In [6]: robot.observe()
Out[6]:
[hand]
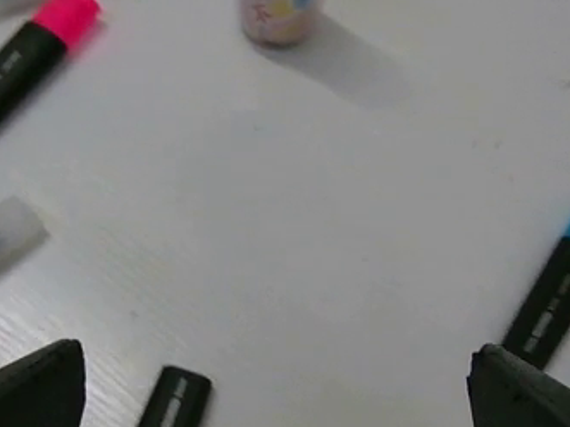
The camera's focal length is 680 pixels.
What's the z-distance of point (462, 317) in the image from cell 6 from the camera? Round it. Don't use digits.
Thirty-three centimetres.
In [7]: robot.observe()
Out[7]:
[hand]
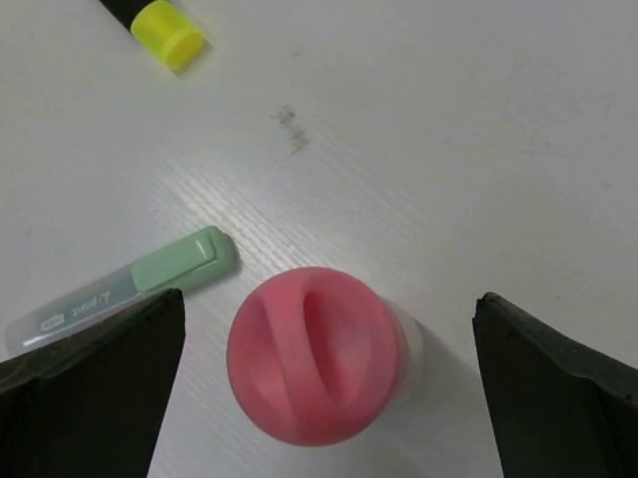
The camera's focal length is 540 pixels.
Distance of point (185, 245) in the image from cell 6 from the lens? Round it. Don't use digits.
Thirty-three centimetres.
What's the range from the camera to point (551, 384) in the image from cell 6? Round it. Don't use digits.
Eleven centimetres.
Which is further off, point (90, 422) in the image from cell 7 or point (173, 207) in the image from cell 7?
Point (173, 207) in the image from cell 7.
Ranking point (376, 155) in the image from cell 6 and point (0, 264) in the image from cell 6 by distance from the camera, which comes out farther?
Point (376, 155) in the image from cell 6.
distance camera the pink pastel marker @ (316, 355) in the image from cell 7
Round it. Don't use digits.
Twelve centimetres.
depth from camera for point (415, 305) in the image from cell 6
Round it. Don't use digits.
Thirty-three centimetres.
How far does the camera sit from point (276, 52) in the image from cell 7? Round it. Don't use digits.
Twenty-eight centimetres.
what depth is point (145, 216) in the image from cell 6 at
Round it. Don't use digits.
Thirty-four centimetres.
